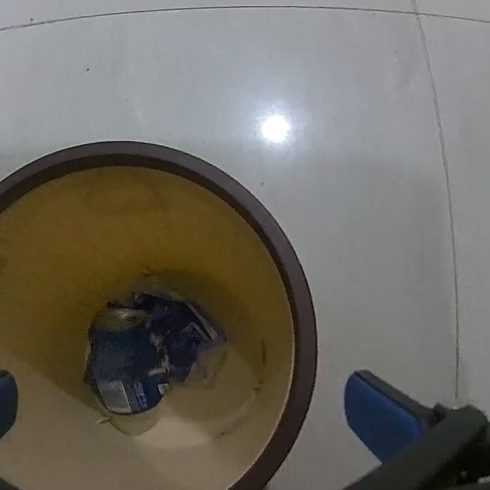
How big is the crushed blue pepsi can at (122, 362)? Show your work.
True size ≈ 11.9 cm
Edges: (102, 309), (141, 412)
Size in pixels = √((141 − 102)² + (412 − 309)²) = 110 px
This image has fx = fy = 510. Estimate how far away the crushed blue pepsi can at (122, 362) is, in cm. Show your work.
Distance = focal length × true size ÷ size in pixels = 510 × 11.9 ÷ 110 = 55.2 cm
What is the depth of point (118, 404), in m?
0.518
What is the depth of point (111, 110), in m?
0.621
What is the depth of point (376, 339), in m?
0.515
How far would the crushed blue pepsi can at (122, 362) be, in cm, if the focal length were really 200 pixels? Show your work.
Distance = focal length × true size ÷ size in pixels = 200 × 11.9 ÷ 110 = 21.6 cm
